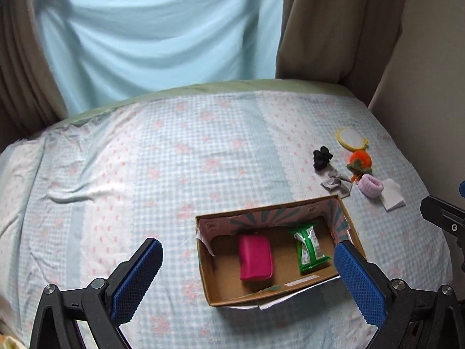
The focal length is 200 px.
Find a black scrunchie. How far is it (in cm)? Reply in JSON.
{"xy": [321, 156], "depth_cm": 56.6}
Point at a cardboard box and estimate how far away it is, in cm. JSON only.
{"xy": [218, 230], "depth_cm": 43.2}
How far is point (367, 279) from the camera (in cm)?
7.1
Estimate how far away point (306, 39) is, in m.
0.700
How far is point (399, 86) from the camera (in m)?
0.718
